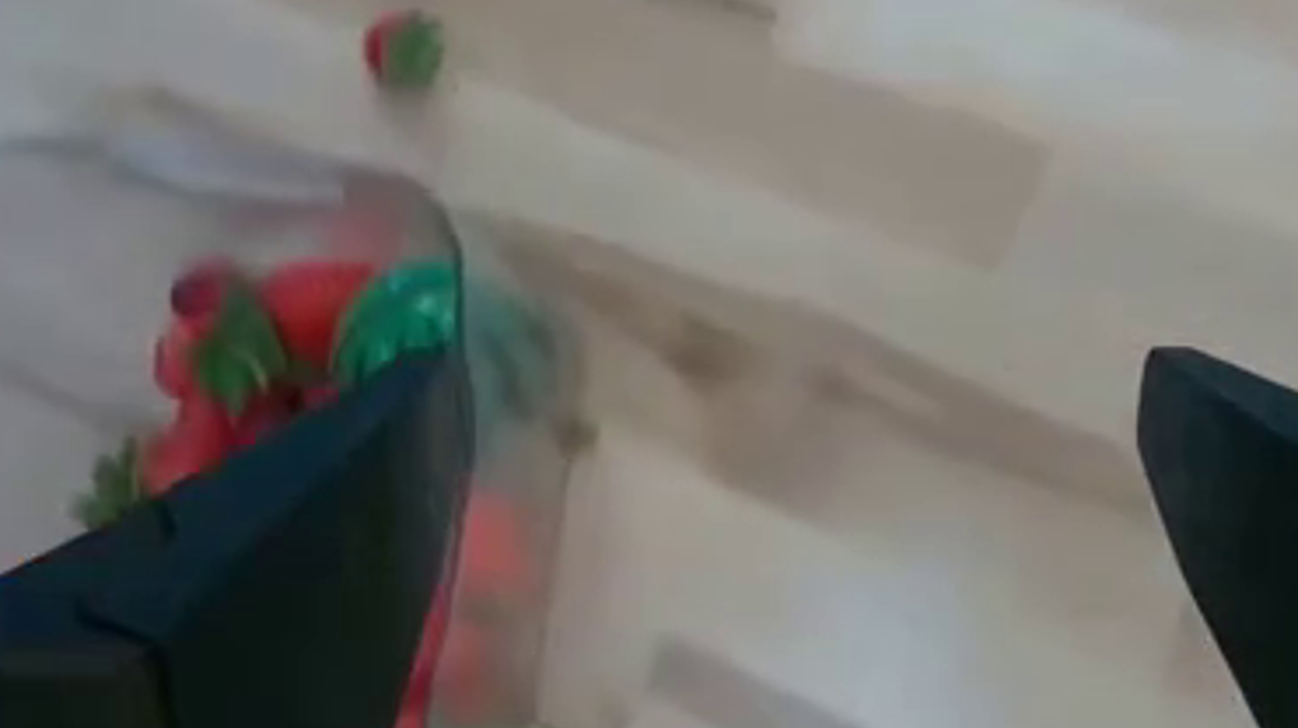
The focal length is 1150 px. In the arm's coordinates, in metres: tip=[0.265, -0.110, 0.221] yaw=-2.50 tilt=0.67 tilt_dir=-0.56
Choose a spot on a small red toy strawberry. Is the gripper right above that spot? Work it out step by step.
Small red toy strawberry: pixel (407, 33)
Where the gripper would land: (988, 468)
Offset right in the picture ≈ -0.181 m
Offset up in the picture ≈ 0.142 m
Picture right, in the arm's axes = (cos(yaw), sin(yaw)) = (cos(-2.50), sin(-2.50)) = (-0.801, -0.598)
Picture up, in the arm's axes = (-sin(yaw), cos(yaw)) = (0.598, -0.801)
Move = offset right * picture right + offset up * picture up = -0.181 * (-0.801, -0.598) + 0.142 * (0.598, -0.801) = (0.230, -0.006) m
Target = tip + move = (0.265, -0.110) + (0.230, -0.006) = (0.495, -0.116) m
Length of the move = sqrt(0.230^2 + (-0.006)^2) = 0.230 m
Lined up (within 0.02 m)? 0.230 >= 0.02, so no
